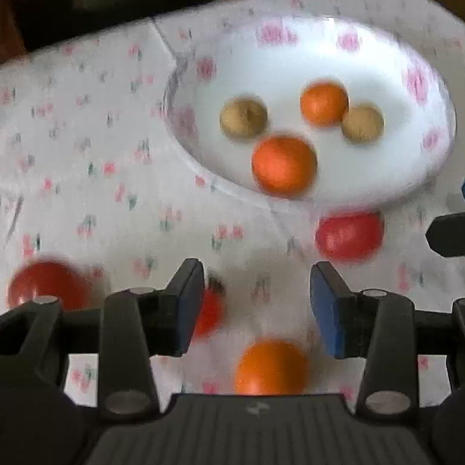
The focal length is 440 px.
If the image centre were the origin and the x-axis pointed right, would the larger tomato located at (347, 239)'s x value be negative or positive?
positive
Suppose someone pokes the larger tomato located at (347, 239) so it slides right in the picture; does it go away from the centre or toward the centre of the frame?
away from the centre
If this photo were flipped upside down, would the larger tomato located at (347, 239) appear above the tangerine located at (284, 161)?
yes
